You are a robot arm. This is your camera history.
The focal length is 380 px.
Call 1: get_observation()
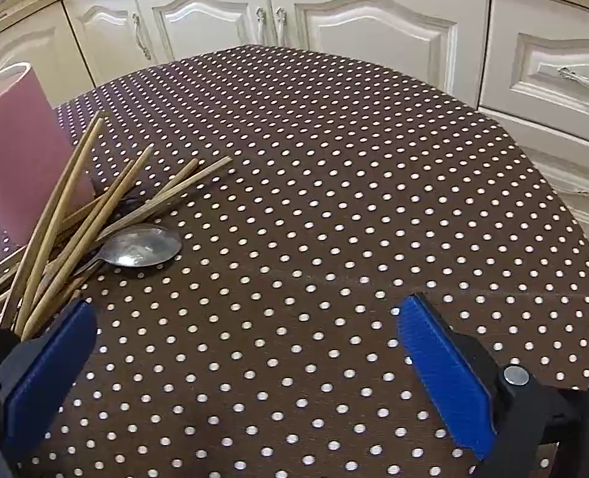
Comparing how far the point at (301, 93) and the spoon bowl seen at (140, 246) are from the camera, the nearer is the spoon bowl seen at (140, 246).
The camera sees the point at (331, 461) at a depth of 133 millimetres.
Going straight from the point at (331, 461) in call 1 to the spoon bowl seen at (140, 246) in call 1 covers 153 millimetres.
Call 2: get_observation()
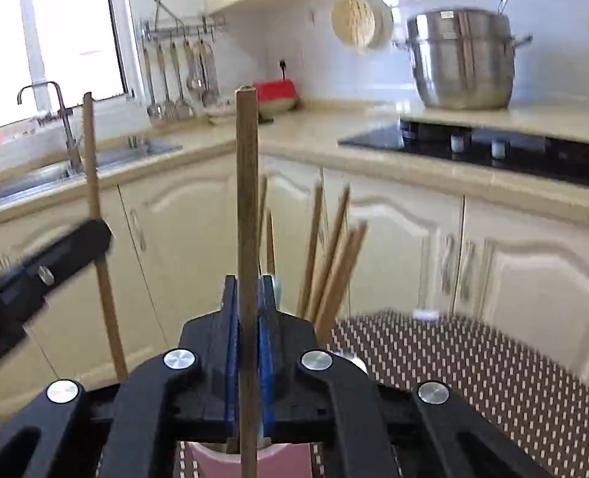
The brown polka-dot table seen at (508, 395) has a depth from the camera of 310 millimetres.
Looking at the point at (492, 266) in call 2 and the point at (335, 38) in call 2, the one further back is the point at (335, 38) in call 2.
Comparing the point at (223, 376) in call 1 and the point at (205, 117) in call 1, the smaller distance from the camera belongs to the point at (223, 376) in call 1.
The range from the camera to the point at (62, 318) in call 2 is 1025 millimetres.
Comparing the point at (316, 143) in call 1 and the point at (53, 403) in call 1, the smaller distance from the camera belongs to the point at (53, 403) in call 1.
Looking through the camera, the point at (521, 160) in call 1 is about 228 millimetres away.
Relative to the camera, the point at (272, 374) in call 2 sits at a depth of 82 millimetres.
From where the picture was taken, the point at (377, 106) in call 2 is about 1393 millimetres away.
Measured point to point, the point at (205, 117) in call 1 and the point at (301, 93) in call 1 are 86 millimetres apart.
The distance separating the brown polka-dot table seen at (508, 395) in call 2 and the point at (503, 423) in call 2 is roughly 38 millimetres.
